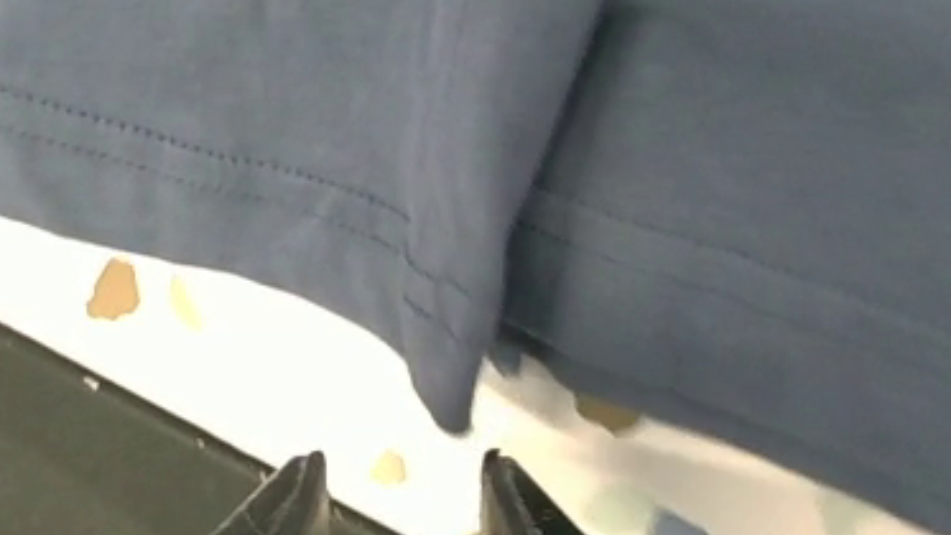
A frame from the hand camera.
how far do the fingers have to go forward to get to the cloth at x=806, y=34 approximately 3.4 centimetres
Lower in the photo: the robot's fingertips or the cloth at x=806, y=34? the robot's fingertips
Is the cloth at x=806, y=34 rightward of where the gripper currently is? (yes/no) yes
